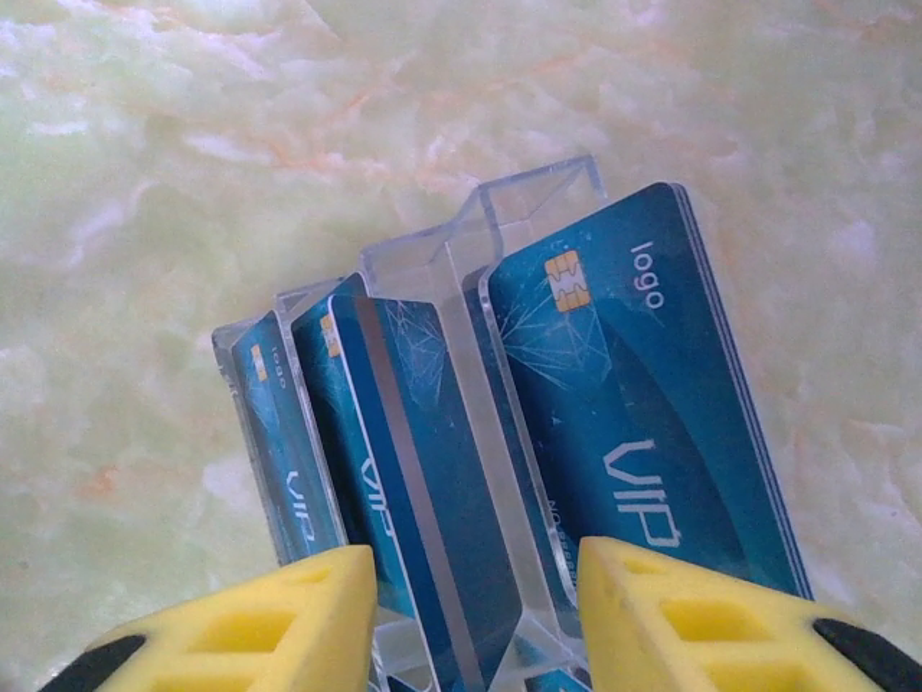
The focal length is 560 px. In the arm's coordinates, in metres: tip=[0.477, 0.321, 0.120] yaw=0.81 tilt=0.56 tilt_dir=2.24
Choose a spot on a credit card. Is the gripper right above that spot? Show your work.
Credit card: at (638, 410)
Spot straight below the gripper: (462, 527)
Gap right in the image ~ 0.032 m
Gap up in the image ~ 0.025 m
Image right, in the arm's axes = (cos(yaw), sin(yaw)) = (cos(0.81), sin(0.81)) = (0.689, 0.724)
Image up, in the arm's axes = (-sin(yaw), cos(yaw)) = (-0.724, 0.689)
Move = gap right * image right + gap up * image up = 0.032 * (0.689, 0.724) + 0.025 * (-0.724, 0.689) = (0.004, 0.040) m
Target = tip + move = (0.477, 0.321) + (0.004, 0.040) = (0.481, 0.361) m
Distance to move = sqrt(0.004**2 + 0.040**2) = 0.040 m
Lined up (within 0.02 m)? 0.040 >= 0.02, so no
